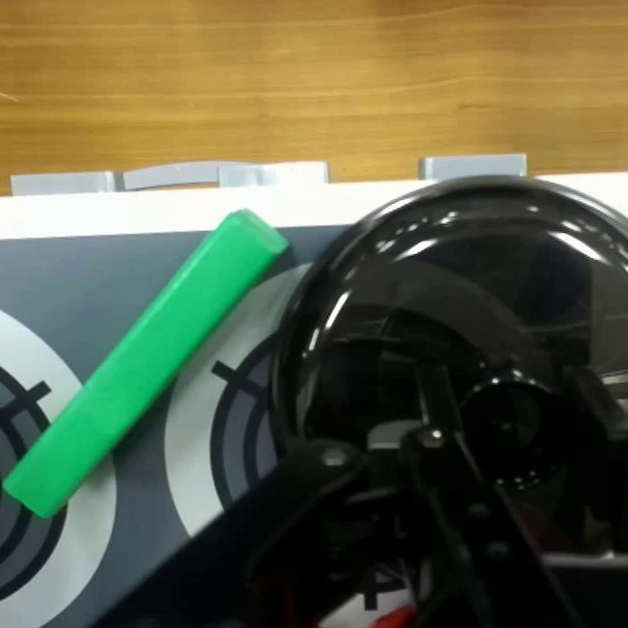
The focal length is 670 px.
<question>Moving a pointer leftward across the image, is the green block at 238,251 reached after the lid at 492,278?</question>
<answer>yes</answer>
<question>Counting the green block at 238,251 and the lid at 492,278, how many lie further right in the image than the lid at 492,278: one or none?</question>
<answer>none</answer>
